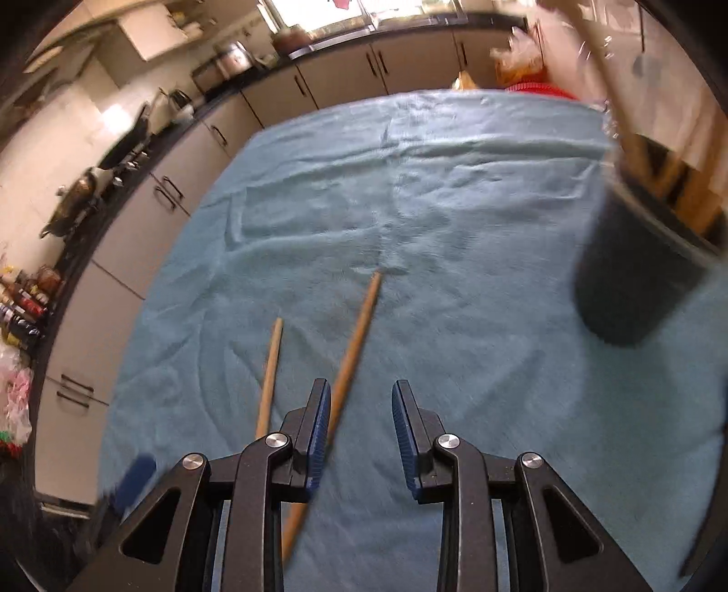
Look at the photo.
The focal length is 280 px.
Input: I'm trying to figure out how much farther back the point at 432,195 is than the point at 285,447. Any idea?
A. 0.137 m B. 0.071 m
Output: A.
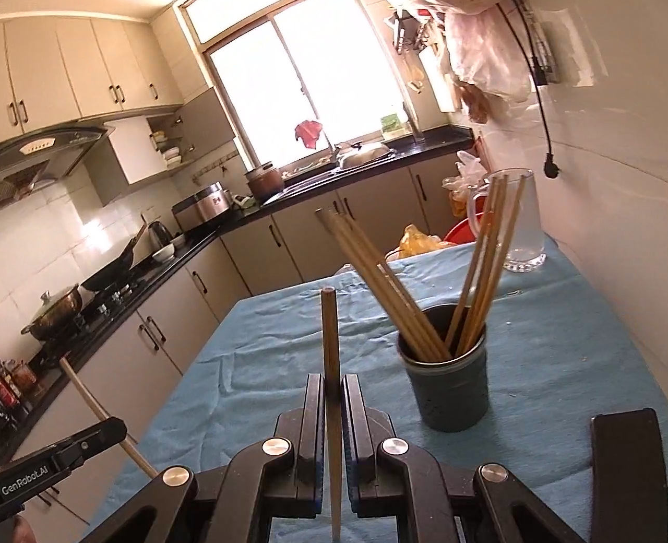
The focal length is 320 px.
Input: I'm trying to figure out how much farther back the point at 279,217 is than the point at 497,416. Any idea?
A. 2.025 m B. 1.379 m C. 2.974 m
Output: B.
